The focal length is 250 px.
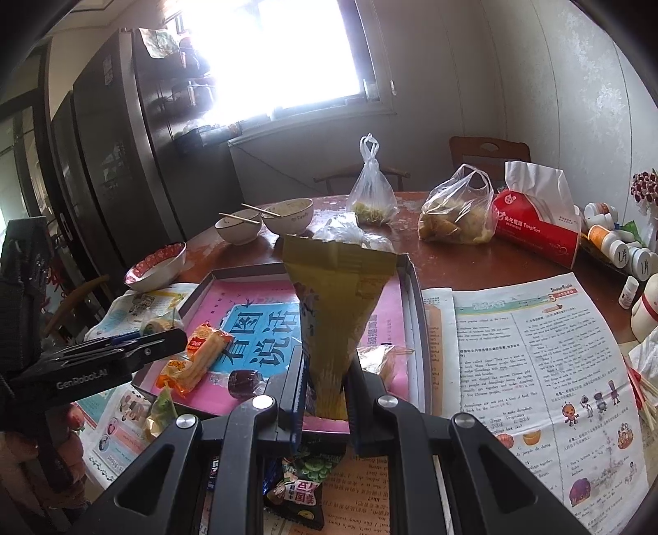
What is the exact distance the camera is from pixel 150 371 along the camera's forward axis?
238 millimetres

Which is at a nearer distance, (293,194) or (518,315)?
(518,315)

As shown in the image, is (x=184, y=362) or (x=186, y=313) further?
(x=186, y=313)

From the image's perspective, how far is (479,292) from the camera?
0.281m

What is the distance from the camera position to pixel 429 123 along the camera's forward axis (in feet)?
3.216

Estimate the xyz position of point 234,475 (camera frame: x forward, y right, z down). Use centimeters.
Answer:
(4.6, -2.3, 4.6)

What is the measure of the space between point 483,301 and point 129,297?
669 millimetres

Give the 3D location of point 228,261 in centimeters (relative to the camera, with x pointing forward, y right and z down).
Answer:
(48.7, -19.9, -5.3)

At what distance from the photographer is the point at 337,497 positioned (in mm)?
140

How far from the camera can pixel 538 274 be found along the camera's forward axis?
276 mm

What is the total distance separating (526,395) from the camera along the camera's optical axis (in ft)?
0.530

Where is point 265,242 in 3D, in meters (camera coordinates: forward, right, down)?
(0.529, -0.131, -0.098)

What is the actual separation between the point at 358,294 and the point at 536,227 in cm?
40.2

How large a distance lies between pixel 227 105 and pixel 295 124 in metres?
0.424

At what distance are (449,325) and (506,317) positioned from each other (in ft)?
0.253

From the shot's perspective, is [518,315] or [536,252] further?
[536,252]

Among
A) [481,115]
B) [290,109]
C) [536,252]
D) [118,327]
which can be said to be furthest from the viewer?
[290,109]

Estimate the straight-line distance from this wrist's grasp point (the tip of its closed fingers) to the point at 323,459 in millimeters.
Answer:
89

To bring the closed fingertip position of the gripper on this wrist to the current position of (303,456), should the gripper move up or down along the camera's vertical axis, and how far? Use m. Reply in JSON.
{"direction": "down", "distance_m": 0.086}

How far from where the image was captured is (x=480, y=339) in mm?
227

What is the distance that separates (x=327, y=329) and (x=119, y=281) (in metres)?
1.513

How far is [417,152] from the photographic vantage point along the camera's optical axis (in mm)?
1086

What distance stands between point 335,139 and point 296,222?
0.906 m

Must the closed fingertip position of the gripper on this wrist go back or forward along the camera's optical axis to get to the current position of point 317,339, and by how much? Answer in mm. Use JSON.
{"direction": "back", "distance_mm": 38}

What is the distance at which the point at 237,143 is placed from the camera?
118.2cm

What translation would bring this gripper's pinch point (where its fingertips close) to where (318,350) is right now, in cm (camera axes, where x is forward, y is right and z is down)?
(-3.7, -0.4, -1.3)

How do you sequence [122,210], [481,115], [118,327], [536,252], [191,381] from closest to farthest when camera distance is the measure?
[191,381], [536,252], [118,327], [122,210], [481,115]
